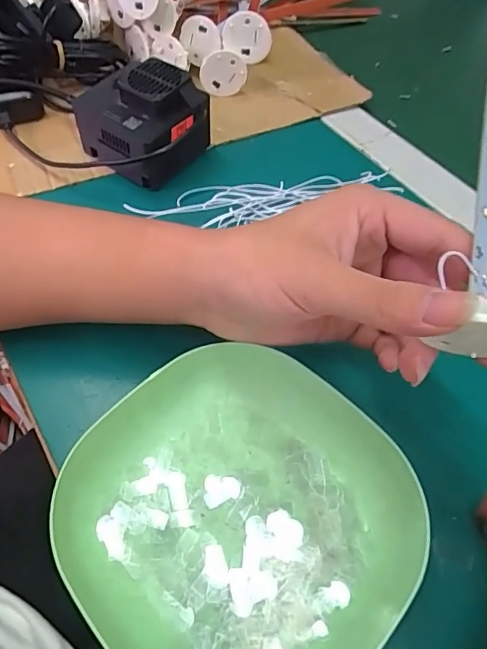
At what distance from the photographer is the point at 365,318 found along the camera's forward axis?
18.4 cm

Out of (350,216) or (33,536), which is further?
(33,536)

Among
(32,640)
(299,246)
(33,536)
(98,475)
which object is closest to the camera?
(299,246)

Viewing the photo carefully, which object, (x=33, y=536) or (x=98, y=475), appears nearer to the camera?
(x=98, y=475)

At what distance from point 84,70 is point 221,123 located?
0.130 m

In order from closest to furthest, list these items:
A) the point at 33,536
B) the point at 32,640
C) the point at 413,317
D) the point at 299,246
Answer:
the point at 413,317, the point at 299,246, the point at 32,640, the point at 33,536

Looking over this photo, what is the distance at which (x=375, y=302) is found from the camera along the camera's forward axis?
0.597 ft

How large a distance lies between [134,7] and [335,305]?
1.150 ft

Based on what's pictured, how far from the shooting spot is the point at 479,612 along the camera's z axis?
217 millimetres

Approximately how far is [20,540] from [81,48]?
41.6 centimetres

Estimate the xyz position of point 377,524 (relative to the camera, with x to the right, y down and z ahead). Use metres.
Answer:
(0.060, 0.092, 0.234)

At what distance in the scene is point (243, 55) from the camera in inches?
16.22

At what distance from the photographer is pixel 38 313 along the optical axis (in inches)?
10.14

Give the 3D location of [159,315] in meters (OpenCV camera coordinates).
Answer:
(-0.043, -0.005, 0.244)

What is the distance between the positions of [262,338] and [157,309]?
55 millimetres

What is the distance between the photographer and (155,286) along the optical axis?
0.747 ft

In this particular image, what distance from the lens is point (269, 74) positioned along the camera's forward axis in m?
0.446

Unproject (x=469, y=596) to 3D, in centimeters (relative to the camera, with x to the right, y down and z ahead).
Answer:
(9.5, 11.5, 22.1)

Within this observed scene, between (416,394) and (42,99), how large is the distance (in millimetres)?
363

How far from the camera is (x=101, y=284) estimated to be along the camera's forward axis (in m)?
0.235

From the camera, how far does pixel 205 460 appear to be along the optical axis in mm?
247

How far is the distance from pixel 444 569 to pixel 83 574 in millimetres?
159

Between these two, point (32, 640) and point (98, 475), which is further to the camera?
point (32, 640)
